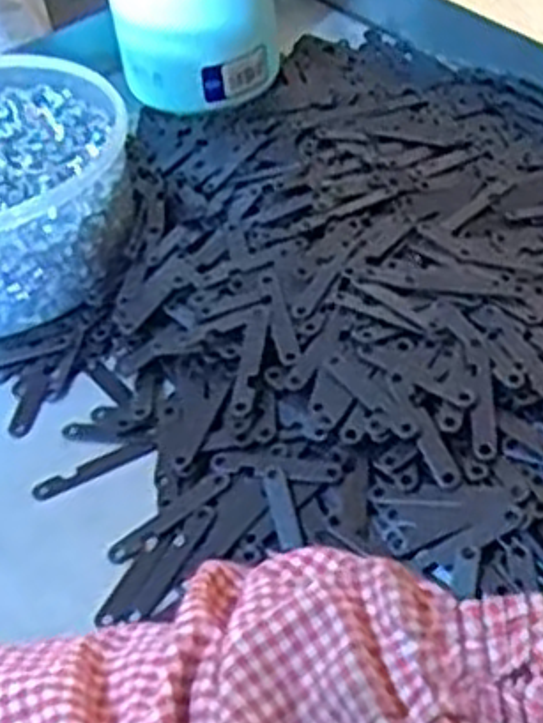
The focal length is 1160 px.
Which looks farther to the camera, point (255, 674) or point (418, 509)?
point (418, 509)

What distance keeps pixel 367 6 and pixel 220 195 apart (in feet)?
0.706

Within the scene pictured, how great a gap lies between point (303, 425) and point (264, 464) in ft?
0.069

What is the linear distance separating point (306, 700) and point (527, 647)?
0.058 metres

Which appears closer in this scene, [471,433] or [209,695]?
[209,695]

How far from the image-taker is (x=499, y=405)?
0.431 metres

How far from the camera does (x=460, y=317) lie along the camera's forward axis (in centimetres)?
46.0

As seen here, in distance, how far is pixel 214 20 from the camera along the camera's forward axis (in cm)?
62.2

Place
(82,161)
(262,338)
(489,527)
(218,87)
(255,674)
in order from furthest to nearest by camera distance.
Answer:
(218,87) > (82,161) > (262,338) > (489,527) > (255,674)

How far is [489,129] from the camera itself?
0.586 m

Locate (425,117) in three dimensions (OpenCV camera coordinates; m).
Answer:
(0.081, -0.129, 0.599)

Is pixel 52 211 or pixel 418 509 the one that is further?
pixel 52 211

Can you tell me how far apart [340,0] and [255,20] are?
0.127m

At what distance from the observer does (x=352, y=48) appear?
0.682 m

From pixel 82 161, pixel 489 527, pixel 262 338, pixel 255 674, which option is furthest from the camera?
pixel 82 161

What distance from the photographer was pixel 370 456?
429 mm

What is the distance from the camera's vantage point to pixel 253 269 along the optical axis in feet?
1.662

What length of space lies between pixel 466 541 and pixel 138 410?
154mm

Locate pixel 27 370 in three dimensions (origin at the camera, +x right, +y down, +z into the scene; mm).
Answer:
(-106, 3, 512)

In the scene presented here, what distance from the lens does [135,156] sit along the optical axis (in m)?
0.602

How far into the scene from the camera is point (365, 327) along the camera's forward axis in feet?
1.519

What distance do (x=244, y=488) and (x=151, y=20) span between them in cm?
29.4

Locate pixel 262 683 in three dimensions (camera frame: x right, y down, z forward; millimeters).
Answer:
(-2, 81, 300)
